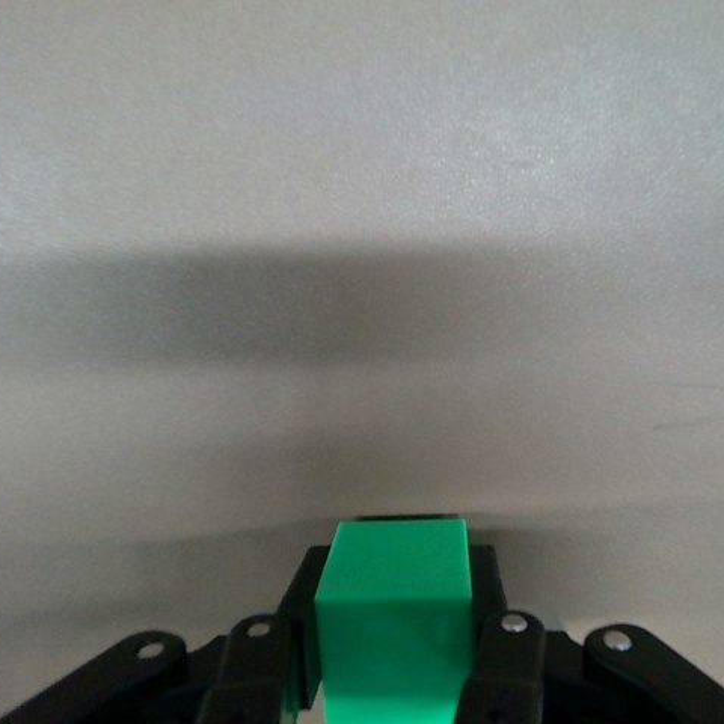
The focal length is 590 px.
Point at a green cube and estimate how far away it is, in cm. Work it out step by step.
Pixel: (394, 599)
Edge pixels: (317, 621), (472, 621)
Size in the image = 472 − 317 = 155 px
Physical size ≈ 3.3 cm
Depth = focal length × physical size ÷ size in the image = 590 × 3.3 ÷ 155 = 12.6 cm
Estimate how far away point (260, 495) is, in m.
0.16
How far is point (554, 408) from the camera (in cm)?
15.3
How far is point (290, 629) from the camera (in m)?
0.12
